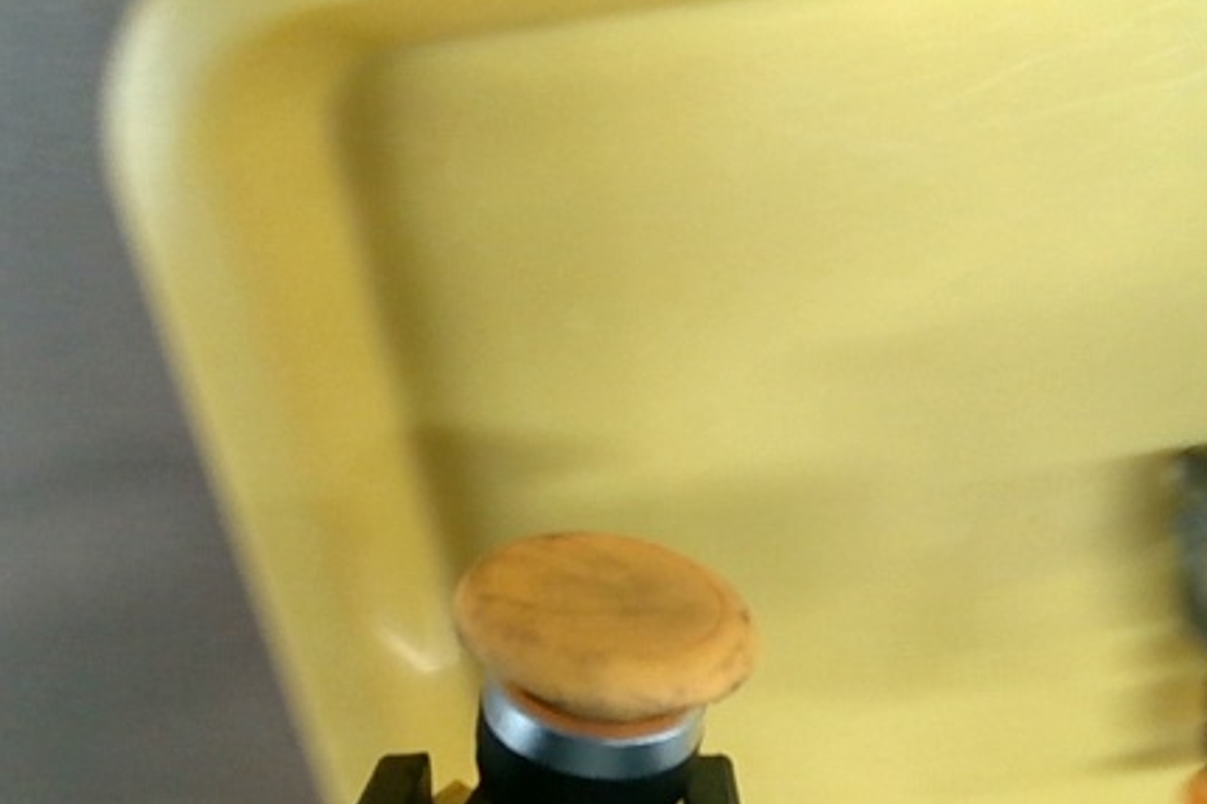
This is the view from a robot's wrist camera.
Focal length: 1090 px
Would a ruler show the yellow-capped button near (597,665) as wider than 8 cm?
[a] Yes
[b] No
[b] No

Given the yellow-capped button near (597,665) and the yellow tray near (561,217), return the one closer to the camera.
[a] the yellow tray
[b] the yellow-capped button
[b] the yellow-capped button

